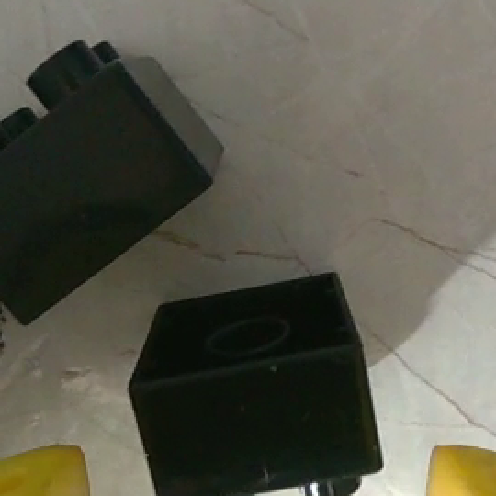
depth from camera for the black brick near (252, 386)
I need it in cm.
9.3 cm.
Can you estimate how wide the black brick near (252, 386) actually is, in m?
About 0.031 m across.
